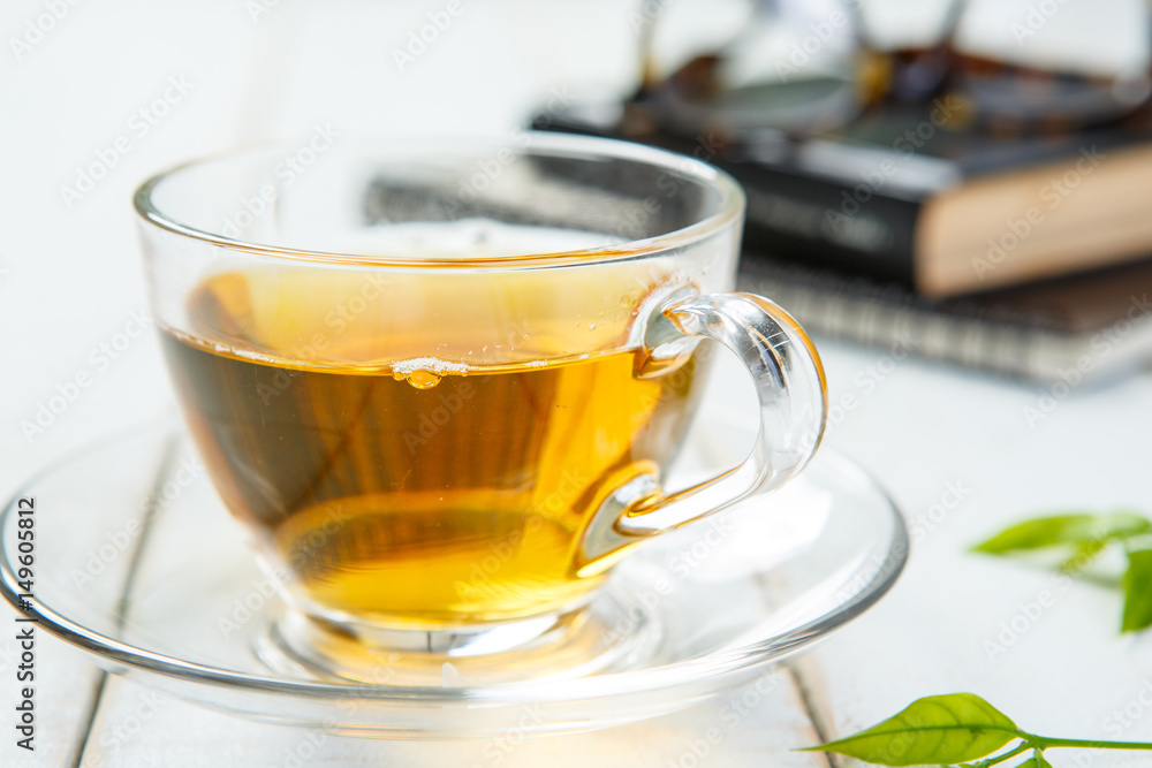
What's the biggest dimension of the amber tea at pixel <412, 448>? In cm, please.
around 7.5cm
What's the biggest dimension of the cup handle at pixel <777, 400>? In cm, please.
around 4.8cm
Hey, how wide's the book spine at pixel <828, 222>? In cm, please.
That'd be about 2.3cm.
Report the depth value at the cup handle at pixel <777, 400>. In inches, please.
The depth is 11.8in.
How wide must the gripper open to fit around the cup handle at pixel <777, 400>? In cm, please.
Just about 3.0cm.
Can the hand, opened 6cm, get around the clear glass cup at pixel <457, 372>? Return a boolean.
false
